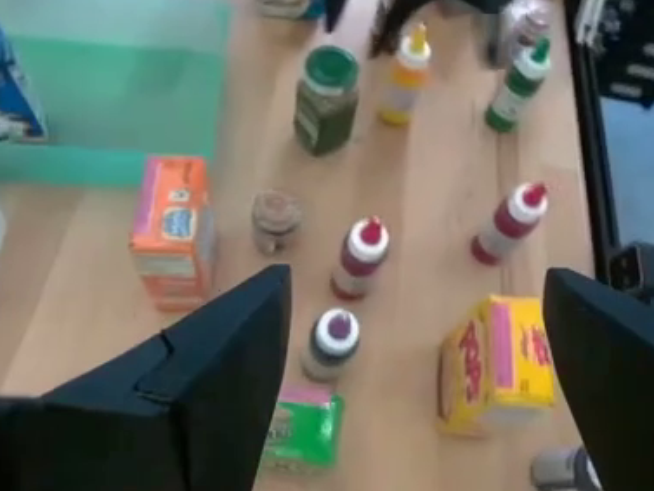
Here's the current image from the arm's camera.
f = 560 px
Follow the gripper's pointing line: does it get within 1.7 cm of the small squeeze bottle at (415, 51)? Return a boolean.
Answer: false
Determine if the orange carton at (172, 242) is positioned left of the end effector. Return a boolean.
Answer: true
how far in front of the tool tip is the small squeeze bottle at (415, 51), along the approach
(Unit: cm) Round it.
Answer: Only counting the approach direction, the small squeeze bottle at (415, 51) is forward of the fingertip plane by 41 cm.
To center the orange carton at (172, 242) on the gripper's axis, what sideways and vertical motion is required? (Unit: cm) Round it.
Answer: The alignment correction needed for the orange carton at (172, 242) in the gripper frame is 13 cm left and 9 cm down.
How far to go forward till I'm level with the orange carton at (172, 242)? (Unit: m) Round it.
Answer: Counting only the direction the gripper points, the orange carton at (172, 242) is ahead of the jaw tips by 0.22 m.
